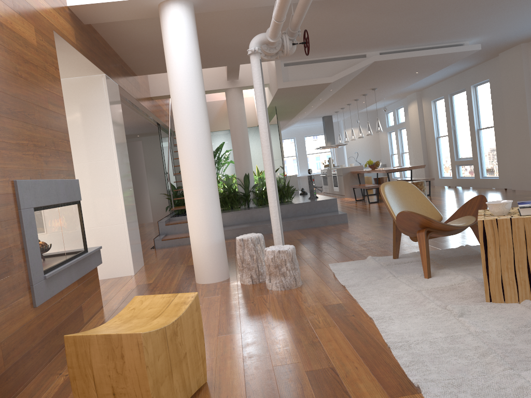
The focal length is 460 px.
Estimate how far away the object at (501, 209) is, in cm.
285.5
